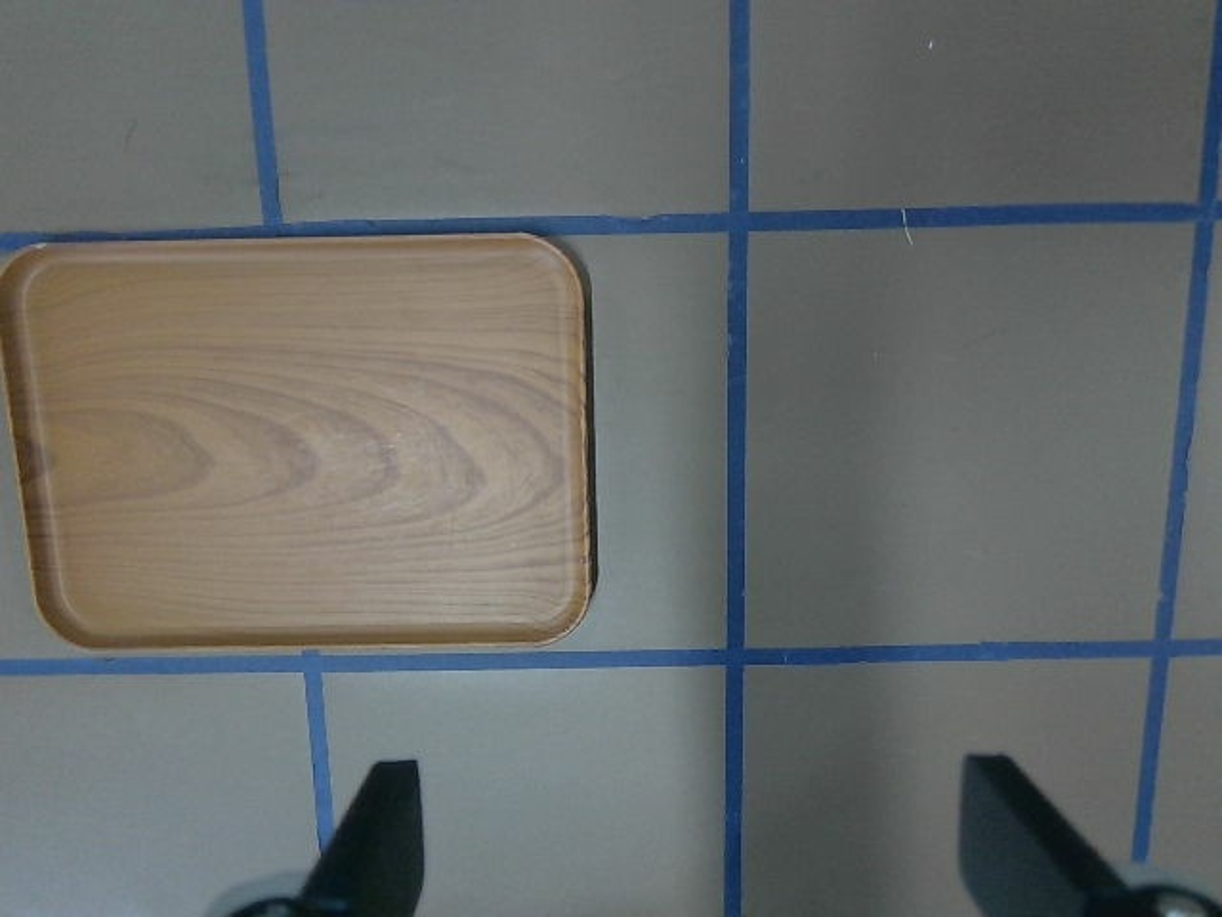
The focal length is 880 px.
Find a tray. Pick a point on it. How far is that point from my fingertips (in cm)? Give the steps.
Where the fingertips would meet: pixel (684, 778), depth ≈ 16.0 cm
Tray: pixel (287, 440), depth ≈ 48.2 cm
Forward = object depth − fingertip depth = 48.2 − 16.0 = 32.2 cm
Right of the fingertips ≈ -19.3 cm
Down from the fingertips ≈ -6.8 cm
Straight-line distance = √(forward² + right² + down²) = √(32.2² + (-19.3)² + (-6.8)²) = 38.2 cm
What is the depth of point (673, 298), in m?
0.467
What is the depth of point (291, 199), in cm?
45.9
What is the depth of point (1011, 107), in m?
0.447
